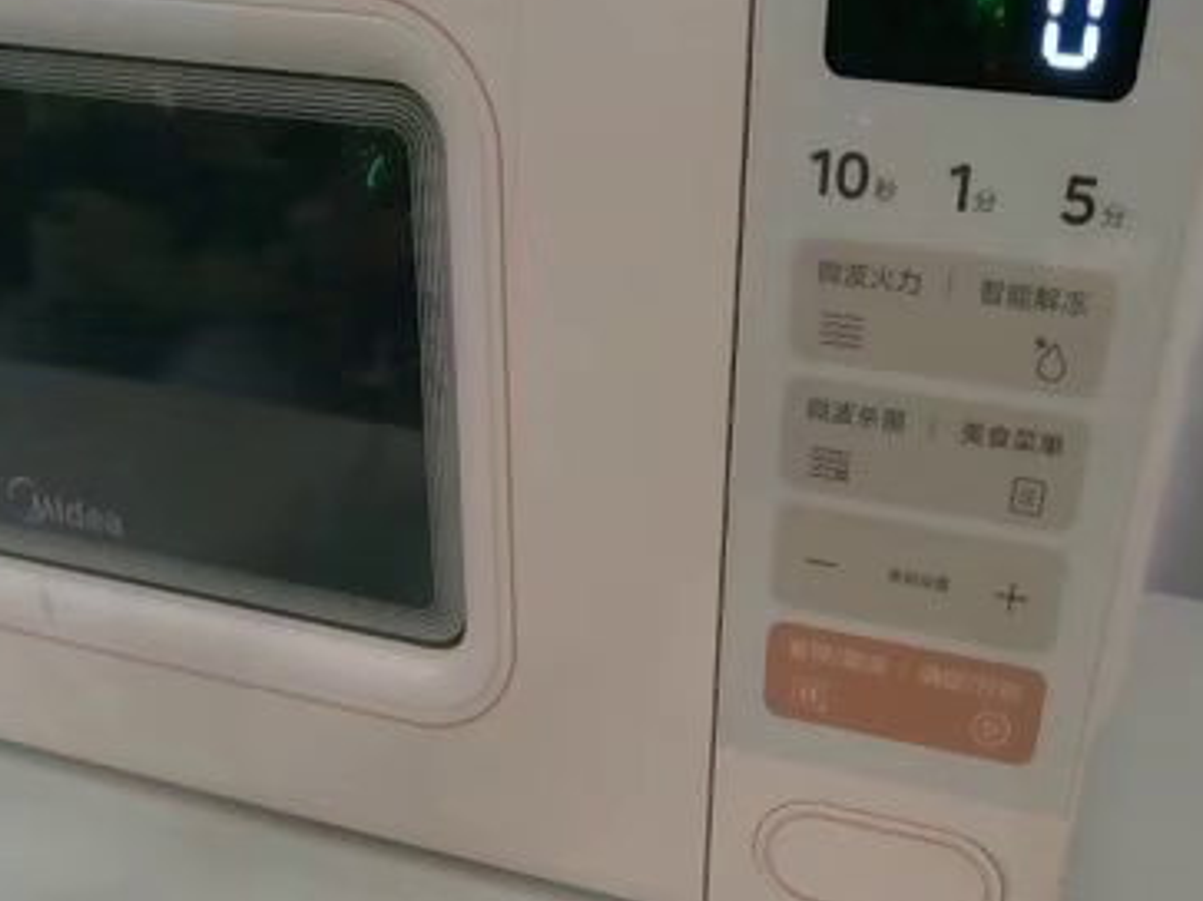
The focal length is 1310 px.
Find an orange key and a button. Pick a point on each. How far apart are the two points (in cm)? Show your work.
Orange key: pixel (906, 690), depth ≈ 27.6 cm
Button: pixel (879, 872), depth ≈ 29.9 cm
Offset across the image ≈ 4.3 cm
Depth offset = 29.9 − 27.6 = 2.3 cm
Total distance = √(offset across the image² + depth offset²) = √(4.3² + 2.3²) = 4.9 cm
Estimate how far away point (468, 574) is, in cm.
29.9
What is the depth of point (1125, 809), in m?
0.399
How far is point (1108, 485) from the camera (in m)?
0.245
